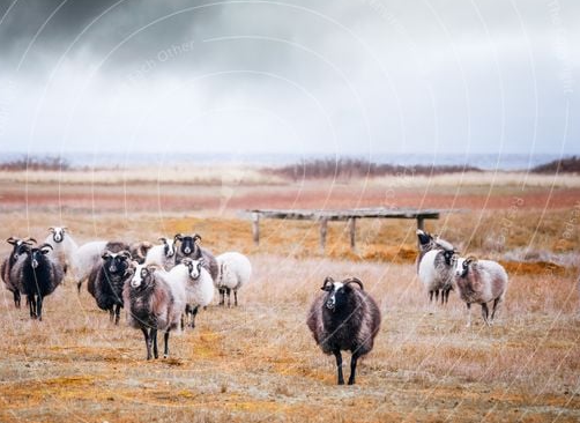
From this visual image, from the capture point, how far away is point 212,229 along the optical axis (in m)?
36.3

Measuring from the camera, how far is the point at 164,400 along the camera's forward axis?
36.1 ft

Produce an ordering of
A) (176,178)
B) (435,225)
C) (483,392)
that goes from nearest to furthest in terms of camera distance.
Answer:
1. (483,392)
2. (435,225)
3. (176,178)

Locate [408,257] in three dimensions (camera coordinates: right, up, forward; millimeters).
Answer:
(4842, -1882, 29490)

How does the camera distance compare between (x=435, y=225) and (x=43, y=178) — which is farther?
(x=43, y=178)

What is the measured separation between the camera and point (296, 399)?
1132cm

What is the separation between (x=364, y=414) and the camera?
34.9ft

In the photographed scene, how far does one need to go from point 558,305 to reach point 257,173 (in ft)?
137

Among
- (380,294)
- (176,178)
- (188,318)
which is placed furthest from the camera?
(176,178)

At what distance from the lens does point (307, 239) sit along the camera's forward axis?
34.0m

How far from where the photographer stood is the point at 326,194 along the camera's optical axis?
48379 mm

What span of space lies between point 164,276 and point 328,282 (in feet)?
13.8

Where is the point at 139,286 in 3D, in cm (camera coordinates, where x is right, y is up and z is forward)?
(-294, -146, 1356)

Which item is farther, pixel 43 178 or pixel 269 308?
pixel 43 178

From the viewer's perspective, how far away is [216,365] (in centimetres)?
1315

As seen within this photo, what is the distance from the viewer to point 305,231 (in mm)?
36442

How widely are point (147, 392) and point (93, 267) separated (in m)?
8.46

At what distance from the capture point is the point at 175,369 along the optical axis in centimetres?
1273

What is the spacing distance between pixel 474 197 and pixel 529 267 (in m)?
21.0

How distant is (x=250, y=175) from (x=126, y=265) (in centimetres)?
4289

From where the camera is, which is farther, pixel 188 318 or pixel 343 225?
pixel 343 225

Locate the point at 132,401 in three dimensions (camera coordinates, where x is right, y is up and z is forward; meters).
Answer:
(-2.48, -3.00, 10.92)

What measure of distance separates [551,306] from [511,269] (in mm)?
6795
